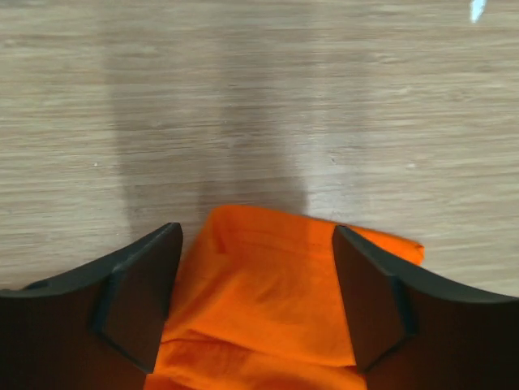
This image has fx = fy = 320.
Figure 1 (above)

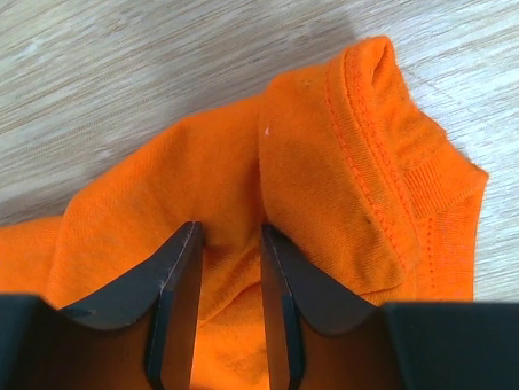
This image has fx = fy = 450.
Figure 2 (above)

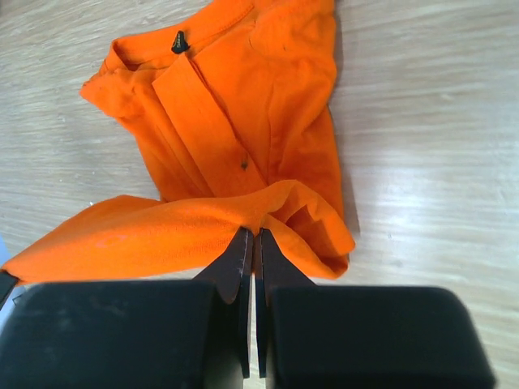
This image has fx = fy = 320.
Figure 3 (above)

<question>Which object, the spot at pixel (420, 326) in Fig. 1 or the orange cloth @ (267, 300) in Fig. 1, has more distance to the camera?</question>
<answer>orange cloth @ (267, 300) in Fig. 1</answer>
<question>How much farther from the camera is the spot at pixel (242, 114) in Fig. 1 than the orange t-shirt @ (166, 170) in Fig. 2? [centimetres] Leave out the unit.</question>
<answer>2.6</answer>
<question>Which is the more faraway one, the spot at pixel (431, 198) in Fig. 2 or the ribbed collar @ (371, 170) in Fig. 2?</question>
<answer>spot at pixel (431, 198) in Fig. 2</answer>
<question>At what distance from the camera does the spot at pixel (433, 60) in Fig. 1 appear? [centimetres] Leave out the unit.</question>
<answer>16.7</answer>
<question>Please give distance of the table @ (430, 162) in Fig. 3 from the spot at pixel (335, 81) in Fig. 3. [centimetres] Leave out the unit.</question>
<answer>8.4</answer>
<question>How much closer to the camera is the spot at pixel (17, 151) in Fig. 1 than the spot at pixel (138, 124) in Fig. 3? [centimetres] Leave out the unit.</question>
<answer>14.5</answer>
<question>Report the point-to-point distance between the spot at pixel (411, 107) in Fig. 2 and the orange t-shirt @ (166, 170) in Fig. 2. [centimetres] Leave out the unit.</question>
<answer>7.3</answer>
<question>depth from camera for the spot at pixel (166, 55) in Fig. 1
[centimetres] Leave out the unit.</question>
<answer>15.4</answer>
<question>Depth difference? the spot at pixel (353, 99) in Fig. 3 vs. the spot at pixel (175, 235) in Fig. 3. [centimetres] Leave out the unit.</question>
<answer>4.7</answer>
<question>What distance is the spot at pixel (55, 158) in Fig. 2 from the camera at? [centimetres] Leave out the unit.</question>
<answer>15.3</answer>
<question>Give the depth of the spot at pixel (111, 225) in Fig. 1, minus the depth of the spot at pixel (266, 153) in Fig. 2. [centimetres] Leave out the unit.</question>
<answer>5.4</answer>
